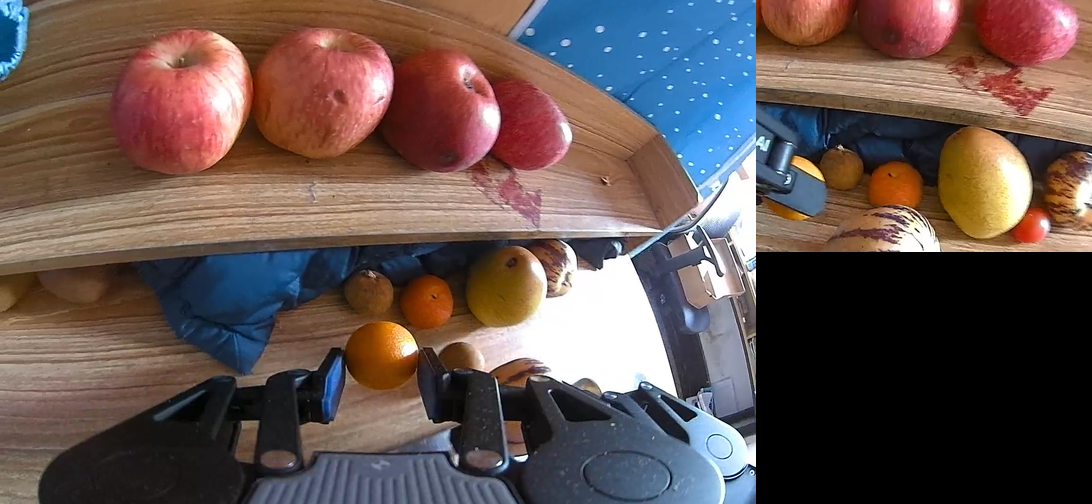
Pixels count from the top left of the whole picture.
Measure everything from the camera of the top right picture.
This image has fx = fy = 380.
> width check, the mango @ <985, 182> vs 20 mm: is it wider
Yes.
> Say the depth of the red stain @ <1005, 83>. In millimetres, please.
223
